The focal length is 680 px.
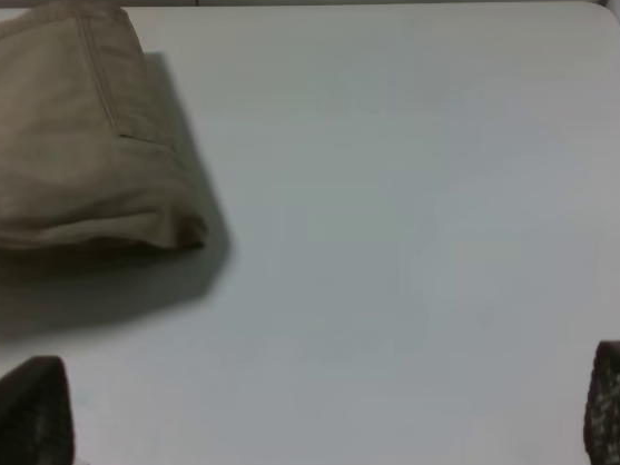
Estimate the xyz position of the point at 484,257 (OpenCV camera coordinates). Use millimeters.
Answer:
(121, 17, 472)

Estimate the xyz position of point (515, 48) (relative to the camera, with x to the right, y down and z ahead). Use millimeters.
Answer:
(190, -170, 628)

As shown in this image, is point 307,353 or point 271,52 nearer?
point 307,353

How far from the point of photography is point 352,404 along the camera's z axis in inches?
15.83

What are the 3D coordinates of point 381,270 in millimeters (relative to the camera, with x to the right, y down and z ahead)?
(49, 26, 464)

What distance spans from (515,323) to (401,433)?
0.358 feet

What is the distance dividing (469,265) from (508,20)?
0.306 meters

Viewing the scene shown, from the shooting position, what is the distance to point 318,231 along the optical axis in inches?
19.11

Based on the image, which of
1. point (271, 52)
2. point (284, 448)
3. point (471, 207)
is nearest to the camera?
point (284, 448)

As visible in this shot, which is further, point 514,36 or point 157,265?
point 514,36

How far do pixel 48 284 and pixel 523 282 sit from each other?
0.318 m

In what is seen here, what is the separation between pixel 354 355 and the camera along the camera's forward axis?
42.2 centimetres

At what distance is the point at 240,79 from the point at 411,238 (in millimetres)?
222

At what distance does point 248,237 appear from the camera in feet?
1.578

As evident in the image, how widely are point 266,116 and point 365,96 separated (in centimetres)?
8.8

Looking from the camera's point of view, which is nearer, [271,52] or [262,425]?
[262,425]

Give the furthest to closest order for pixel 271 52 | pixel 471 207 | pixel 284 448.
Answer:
pixel 271 52, pixel 471 207, pixel 284 448

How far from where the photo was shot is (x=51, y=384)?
0.332 ft

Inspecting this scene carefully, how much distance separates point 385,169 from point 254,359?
0.190 metres

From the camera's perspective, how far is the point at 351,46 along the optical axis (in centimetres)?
62.7

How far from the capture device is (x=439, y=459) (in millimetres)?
382

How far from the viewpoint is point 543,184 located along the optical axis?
51.8cm

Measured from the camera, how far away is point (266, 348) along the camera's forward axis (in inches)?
16.72
